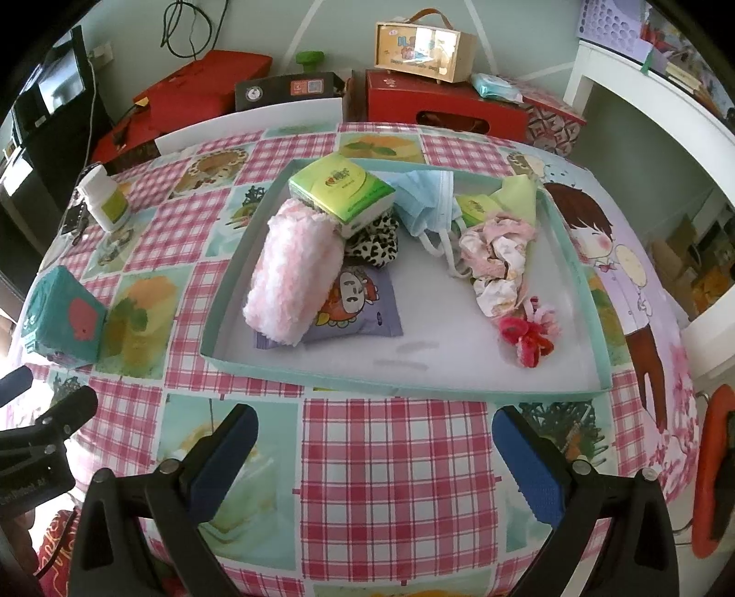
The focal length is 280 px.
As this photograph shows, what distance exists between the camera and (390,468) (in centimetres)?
15.7

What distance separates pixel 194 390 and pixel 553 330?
10.72 inches

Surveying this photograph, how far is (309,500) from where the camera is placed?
0.475 ft

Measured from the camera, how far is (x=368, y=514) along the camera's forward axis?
0.142m

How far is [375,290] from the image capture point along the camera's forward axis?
0.201m

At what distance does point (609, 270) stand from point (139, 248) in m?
0.559

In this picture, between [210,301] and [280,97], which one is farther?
[280,97]

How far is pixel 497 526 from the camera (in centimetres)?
13.5

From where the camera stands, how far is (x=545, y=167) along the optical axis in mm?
335

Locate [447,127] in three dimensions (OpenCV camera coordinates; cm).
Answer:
(14.6, -38.3, 43.9)

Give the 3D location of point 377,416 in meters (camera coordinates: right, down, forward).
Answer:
(0.003, 0.059, 0.174)

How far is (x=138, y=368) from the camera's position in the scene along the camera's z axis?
0.184 m

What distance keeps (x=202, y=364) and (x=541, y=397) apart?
24.6cm

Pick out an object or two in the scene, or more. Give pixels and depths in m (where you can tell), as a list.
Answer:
- green tissue pack [343, 190]: 0.174 m
- red hair tie [527, 338]
- teal tray [413, 384]
- blue face mask [428, 205]: 0.200 m
- purple snack pack [357, 304]: 0.189 m
- leopard scrunchie [374, 246]: 0.197 m

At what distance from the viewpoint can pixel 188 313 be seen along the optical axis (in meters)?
0.208

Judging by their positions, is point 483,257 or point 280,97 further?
point 280,97

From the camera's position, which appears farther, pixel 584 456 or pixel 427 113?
pixel 427 113

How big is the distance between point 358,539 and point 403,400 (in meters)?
0.096
